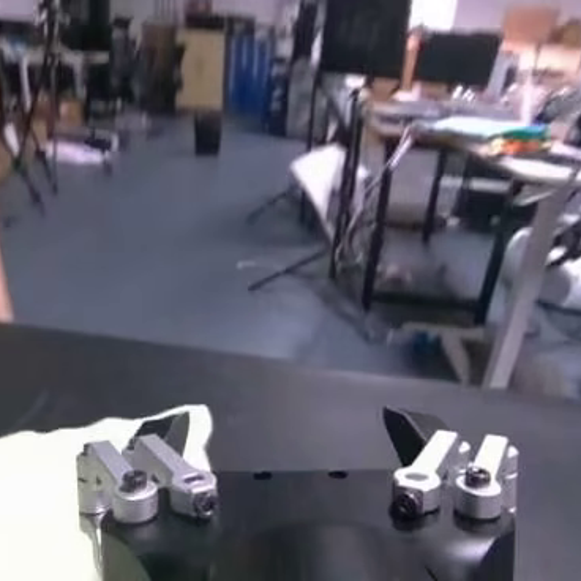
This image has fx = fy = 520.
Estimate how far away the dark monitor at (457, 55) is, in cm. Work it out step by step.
True size ≈ 31.0 cm
Edges: (456, 86), (459, 34)
Apparent size = √((459 − 456)² + (86 − 34)²) = 52 px
Depth = focal length × true size ÷ apparent size = 520 × 31.0 ÷ 52 = 310.0 cm
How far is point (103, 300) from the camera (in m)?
2.199
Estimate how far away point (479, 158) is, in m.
1.338
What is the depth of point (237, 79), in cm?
709.3
